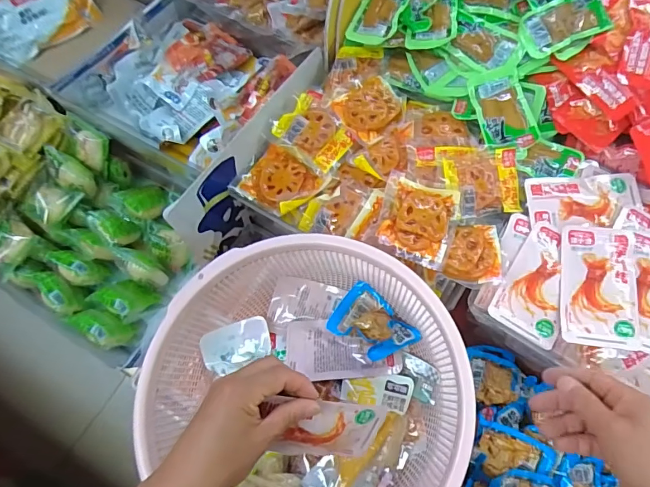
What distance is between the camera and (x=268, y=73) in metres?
0.572

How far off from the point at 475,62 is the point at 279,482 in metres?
0.525

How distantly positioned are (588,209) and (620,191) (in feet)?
0.150

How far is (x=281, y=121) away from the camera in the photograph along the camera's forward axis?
52.4cm

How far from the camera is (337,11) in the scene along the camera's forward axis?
0.509 m

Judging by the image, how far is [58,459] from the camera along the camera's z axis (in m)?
1.260

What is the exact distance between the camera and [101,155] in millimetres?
662

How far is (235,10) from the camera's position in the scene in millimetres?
627

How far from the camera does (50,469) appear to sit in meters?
1.237

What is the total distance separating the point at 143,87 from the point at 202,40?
0.384ft

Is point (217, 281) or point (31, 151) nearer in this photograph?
point (217, 281)

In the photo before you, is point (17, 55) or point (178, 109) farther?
point (17, 55)

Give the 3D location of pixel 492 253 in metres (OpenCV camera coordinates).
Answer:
(0.183, 0.011, 0.449)

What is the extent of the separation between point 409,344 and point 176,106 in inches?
17.72

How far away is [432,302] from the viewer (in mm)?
407

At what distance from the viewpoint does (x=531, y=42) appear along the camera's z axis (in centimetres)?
48.4

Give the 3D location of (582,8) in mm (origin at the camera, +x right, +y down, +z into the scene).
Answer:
(294, -268, 461)

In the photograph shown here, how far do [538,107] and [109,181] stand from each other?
636 millimetres

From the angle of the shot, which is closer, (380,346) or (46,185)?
(380,346)

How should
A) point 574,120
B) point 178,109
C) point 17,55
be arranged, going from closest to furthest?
point 574,120
point 178,109
point 17,55

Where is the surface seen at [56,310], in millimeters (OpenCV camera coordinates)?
(-362, 90, 610)

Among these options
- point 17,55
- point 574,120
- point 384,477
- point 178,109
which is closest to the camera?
point 384,477

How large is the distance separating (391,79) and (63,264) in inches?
20.98
